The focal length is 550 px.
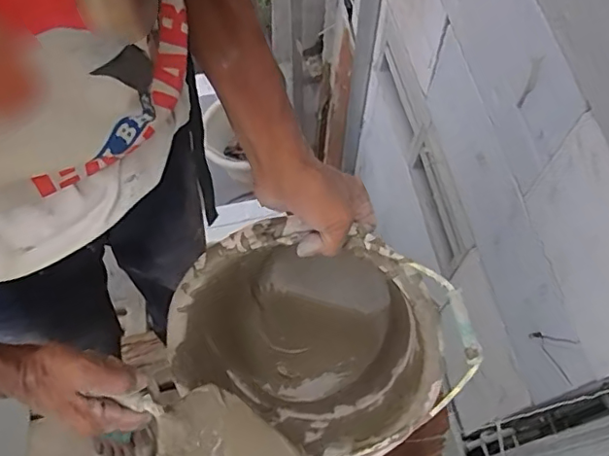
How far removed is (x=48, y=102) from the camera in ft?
1.109

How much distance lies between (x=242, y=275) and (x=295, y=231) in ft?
0.482

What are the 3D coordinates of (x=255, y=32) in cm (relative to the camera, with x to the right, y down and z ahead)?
(-4.0, -16.1, 45.9)

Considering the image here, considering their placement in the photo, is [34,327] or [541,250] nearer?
[34,327]

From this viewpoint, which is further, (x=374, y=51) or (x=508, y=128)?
(x=374, y=51)

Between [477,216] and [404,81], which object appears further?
[404,81]

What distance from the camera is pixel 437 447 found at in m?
1.259

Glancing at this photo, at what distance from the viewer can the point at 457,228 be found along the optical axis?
3.417ft

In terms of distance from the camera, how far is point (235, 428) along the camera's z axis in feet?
1.662

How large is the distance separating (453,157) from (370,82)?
590 mm

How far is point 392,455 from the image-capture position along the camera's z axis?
1.433 meters

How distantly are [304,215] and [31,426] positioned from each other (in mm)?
1085

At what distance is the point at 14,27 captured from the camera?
27.9 cm

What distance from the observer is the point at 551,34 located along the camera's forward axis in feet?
2.151

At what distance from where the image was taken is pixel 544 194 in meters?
0.717

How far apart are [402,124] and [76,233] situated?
0.996m

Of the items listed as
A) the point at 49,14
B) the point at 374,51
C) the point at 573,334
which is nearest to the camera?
the point at 49,14

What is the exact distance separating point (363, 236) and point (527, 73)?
0.362m

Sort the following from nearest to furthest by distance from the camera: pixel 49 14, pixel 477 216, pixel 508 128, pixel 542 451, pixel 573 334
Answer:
pixel 49 14
pixel 542 451
pixel 573 334
pixel 508 128
pixel 477 216

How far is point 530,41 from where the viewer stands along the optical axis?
2.310ft

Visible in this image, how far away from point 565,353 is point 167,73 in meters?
0.599

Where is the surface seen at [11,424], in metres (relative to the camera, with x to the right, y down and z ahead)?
(-0.625, 0.418, 1.146)

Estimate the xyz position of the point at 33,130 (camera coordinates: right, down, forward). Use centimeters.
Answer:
(-17.2, -6.1, 34.8)
